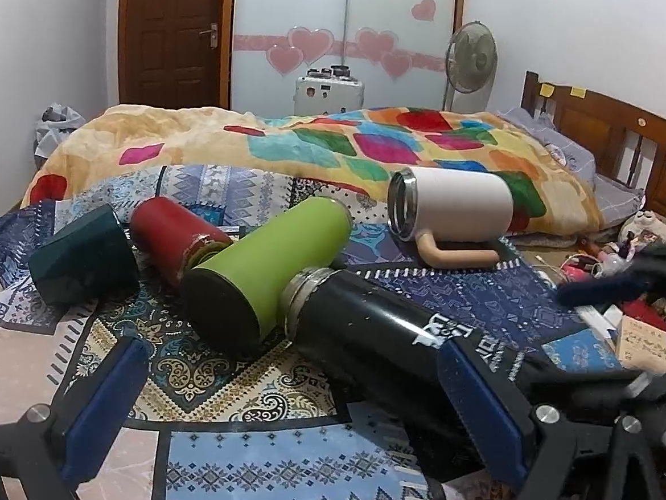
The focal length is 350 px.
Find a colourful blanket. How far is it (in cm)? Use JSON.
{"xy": [350, 139], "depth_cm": 83.6}
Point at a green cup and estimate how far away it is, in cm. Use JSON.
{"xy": [270, 260], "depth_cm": 23.2}
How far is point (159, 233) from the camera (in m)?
0.274
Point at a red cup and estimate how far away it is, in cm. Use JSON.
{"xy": [174, 236], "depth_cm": 26.4}
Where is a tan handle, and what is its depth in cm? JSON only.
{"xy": [456, 257], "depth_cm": 32.8}
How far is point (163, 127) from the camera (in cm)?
79.4
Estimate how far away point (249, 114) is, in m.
1.163
